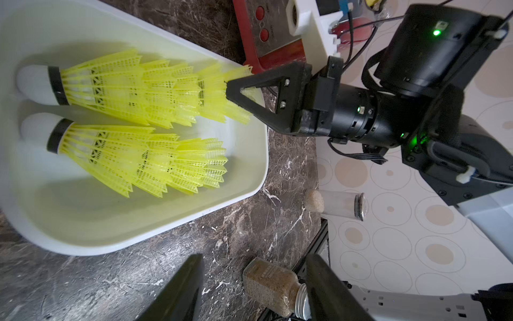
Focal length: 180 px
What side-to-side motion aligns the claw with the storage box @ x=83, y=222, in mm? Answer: Left 132 millimetres.
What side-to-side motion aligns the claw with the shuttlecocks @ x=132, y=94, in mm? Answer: Left 104 millimetres.
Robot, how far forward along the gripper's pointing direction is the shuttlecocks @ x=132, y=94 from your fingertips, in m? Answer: 0.100 metres.
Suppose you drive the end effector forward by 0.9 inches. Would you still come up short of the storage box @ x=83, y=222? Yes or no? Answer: Yes.
